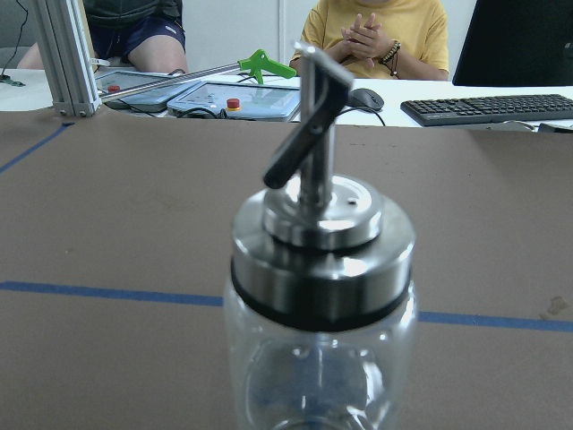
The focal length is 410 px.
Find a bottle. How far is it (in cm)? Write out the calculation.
Location: (320, 311)
Edges: (233, 236), (414, 236)
Apparent size = 414 - 233 = 181 px
Physical size ≈ 4.8 cm
Depth = focal length * physical size / apparent size = 410 * 4.8 / 181 = 10.9 cm
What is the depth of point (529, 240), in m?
0.391
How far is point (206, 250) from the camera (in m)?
0.376
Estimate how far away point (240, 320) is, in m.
0.114
